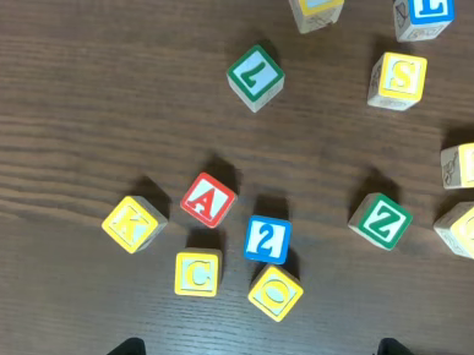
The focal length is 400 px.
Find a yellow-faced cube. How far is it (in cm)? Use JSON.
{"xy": [276, 291], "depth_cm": 27.9}
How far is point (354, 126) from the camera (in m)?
0.304
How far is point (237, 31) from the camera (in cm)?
30.3
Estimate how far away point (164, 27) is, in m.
0.304
